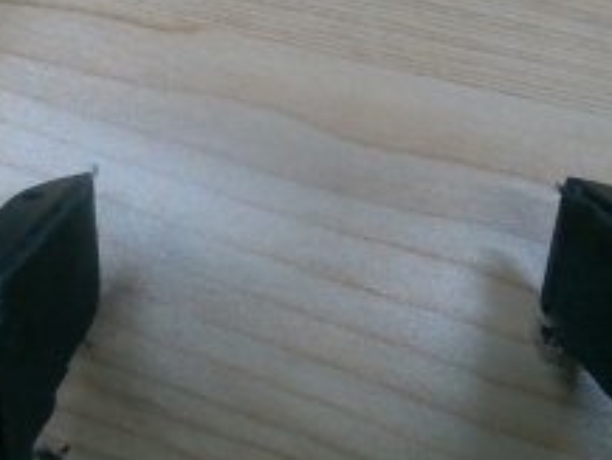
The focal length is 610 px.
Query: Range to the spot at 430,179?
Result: 4.6 inches
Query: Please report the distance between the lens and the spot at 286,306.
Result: 4.1 inches
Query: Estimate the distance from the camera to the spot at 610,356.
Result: 3.1 inches
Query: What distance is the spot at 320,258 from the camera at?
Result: 4.2 inches
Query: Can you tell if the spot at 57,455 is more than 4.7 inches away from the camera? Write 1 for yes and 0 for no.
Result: 0
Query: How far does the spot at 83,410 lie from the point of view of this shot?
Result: 3.7 inches
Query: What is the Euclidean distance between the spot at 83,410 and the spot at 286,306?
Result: 1.4 inches
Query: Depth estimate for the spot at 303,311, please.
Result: 4.1 inches
